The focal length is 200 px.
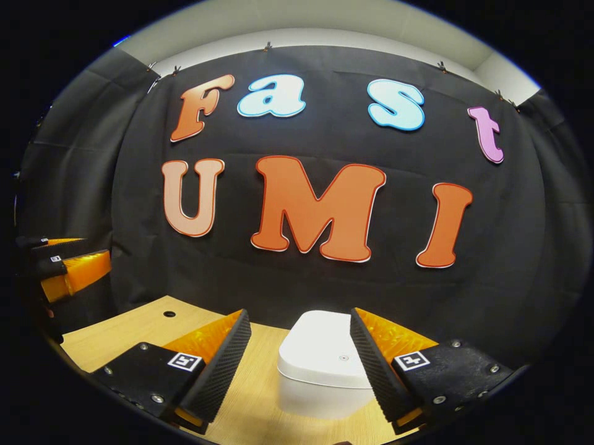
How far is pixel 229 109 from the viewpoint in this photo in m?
0.514

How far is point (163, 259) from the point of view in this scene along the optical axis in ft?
2.246

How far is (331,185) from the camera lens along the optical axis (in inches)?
19.60

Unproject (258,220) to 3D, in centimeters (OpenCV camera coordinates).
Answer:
(-10.7, -0.7, 55.4)

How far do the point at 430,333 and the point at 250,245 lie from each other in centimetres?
80.6

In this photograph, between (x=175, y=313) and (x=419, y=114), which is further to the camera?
(x=175, y=313)

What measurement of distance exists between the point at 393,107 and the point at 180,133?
0.710 meters

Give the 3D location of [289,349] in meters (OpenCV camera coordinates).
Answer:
(-0.012, 0.217, 0.242)

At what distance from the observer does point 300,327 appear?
31.6cm

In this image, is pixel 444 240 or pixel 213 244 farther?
pixel 213 244

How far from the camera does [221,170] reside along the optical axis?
0.540 meters

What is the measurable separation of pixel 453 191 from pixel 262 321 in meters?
0.820

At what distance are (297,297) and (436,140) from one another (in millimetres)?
703

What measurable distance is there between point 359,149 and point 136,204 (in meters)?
0.828

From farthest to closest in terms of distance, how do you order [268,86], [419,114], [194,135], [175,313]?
[175,313]
[194,135]
[268,86]
[419,114]

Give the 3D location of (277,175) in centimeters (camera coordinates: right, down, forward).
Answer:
(-5.2, -14.3, 51.5)

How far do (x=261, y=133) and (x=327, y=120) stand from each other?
18.8 centimetres

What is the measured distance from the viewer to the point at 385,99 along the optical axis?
431 millimetres

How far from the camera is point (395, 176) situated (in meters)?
0.469

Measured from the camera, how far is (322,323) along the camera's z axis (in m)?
0.343

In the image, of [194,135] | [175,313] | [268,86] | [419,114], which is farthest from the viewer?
[175,313]

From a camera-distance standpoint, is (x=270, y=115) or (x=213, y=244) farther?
(x=213, y=244)

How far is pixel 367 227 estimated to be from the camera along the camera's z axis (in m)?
0.507
